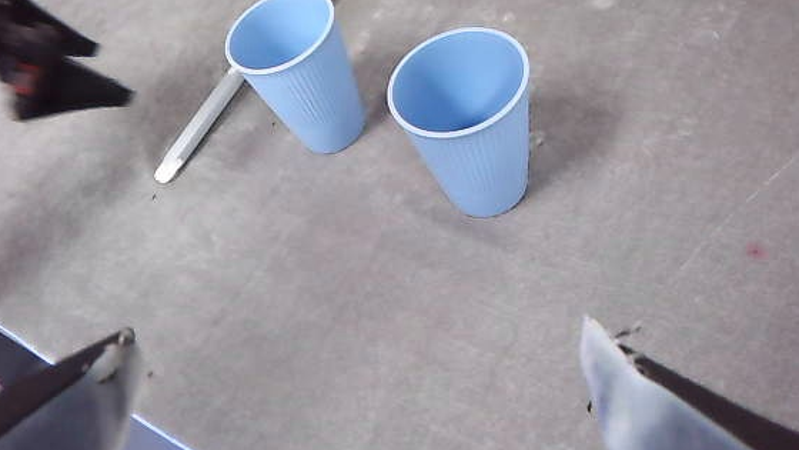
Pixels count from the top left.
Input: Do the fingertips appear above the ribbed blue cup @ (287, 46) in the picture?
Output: No.
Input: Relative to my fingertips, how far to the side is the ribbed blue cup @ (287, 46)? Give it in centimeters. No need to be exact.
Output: Estimate: 6 cm left.
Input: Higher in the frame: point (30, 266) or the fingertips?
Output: In the frame, point (30, 266) appears higher than the fingertips.
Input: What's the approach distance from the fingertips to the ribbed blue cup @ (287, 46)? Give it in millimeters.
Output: Close to 390 mm.
